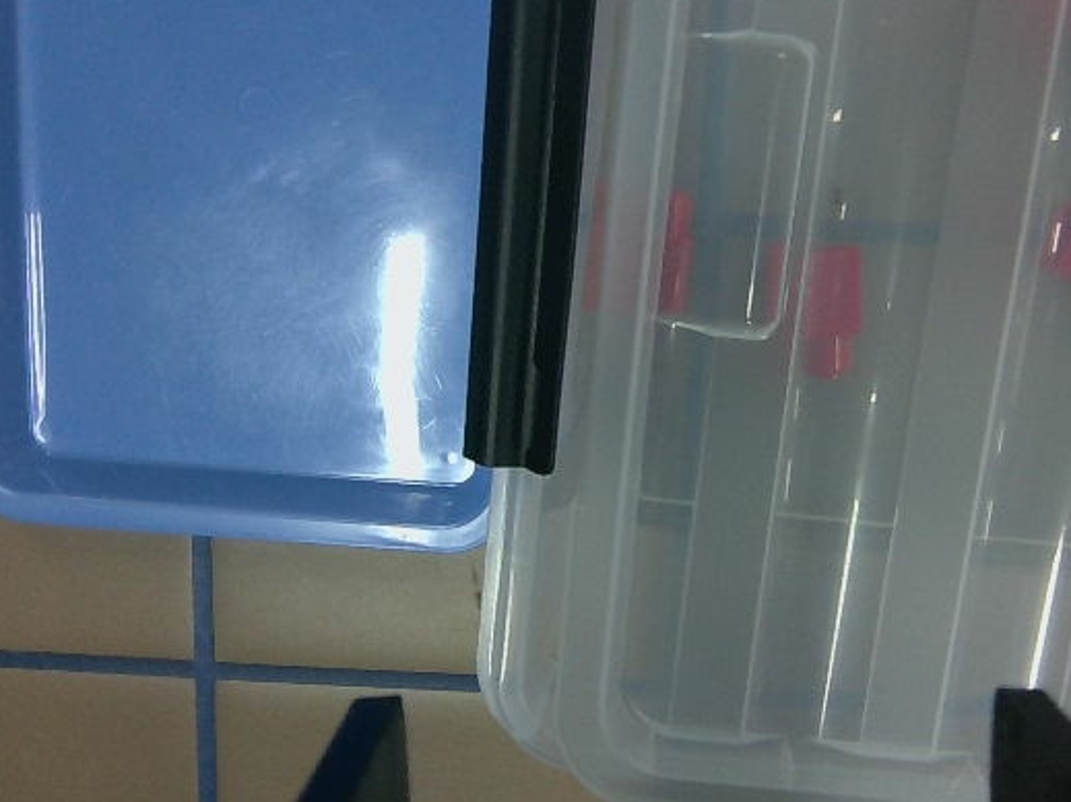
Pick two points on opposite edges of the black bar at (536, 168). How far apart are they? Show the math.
True span ≈ 2.7 cm
Endpoints: (483, 165), (580, 172)
Apparent span = √((580 - 483)² + (172 - 165)²) = 97 px
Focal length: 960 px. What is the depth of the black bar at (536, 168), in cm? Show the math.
Depth = focal length × true span / apparent span = 960 × 2.7 / 97 = 26.7 cm
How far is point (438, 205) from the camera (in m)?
0.441
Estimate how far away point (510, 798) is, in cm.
49.7
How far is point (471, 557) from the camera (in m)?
0.475
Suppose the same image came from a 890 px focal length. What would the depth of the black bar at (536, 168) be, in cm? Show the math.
Depth = focal length × true span / apparent span = 890 × 2.7 / 97 = 24.8 cm
